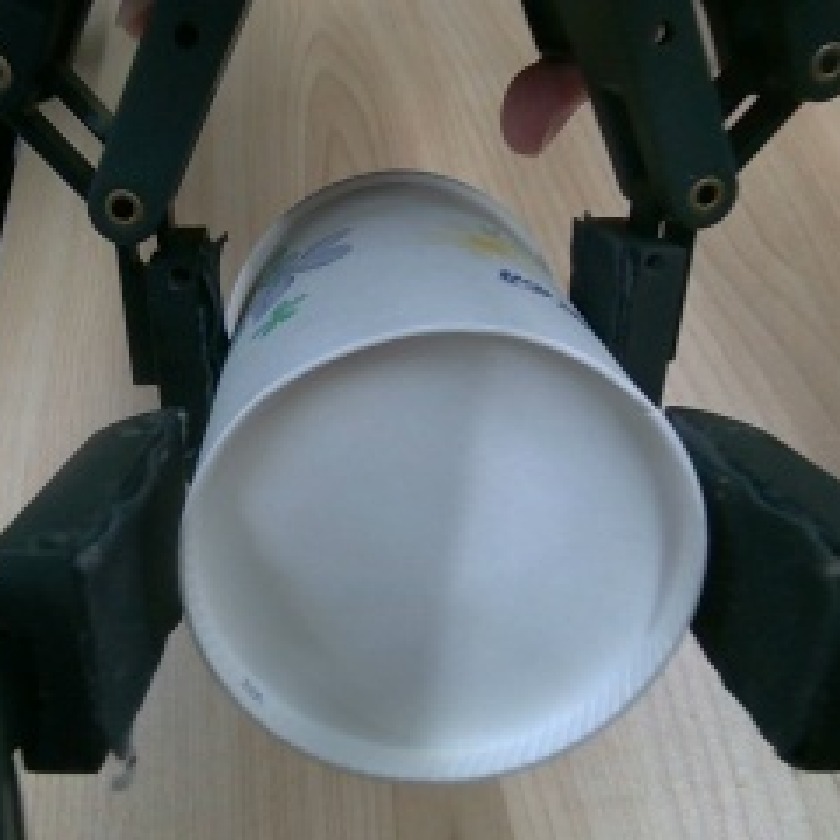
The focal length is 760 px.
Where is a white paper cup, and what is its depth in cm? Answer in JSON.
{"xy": [446, 533], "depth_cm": 7.6}
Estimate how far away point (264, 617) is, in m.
0.078
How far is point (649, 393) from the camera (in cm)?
10.3
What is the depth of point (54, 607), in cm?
6.6
